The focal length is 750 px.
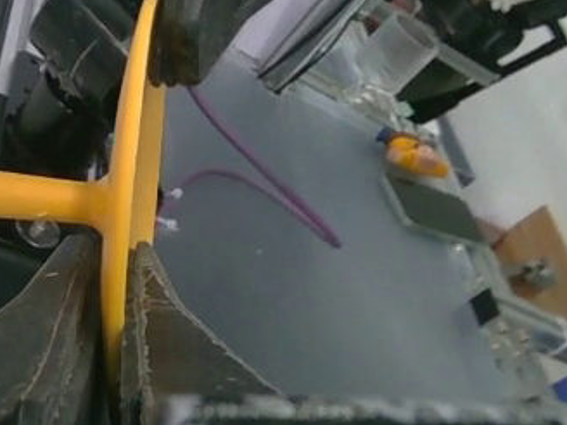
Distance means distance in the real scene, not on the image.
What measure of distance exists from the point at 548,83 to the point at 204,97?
240.9 centimetres

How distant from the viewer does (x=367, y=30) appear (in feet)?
2.919

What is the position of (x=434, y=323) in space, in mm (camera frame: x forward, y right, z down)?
(730, 133, 101)

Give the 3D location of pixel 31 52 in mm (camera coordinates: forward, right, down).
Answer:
(567, -200, -127)

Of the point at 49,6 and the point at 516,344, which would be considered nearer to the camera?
the point at 49,6

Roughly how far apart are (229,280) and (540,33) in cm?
147.4

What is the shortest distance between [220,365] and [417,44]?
0.846 metres

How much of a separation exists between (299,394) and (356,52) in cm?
49.3

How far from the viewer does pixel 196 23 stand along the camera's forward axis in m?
0.114

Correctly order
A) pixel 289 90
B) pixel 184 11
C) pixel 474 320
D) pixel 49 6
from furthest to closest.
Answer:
pixel 289 90, pixel 474 320, pixel 49 6, pixel 184 11

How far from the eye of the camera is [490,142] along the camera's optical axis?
9.901 ft

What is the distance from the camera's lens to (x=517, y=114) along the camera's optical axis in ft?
9.688

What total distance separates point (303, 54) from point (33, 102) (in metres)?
0.393

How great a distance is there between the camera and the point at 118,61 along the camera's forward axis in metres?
0.412

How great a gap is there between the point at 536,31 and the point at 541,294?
3.648ft

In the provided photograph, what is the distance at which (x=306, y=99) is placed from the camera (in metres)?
0.866

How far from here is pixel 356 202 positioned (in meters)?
0.783

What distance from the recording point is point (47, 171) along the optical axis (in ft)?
1.608

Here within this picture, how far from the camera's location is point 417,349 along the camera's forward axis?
684 mm

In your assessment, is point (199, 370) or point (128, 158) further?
point (128, 158)

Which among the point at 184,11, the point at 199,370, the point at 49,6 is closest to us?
the point at 199,370

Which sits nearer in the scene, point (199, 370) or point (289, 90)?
point (199, 370)

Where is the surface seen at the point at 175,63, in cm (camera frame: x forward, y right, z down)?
(11.8, -1.7, -2.4)
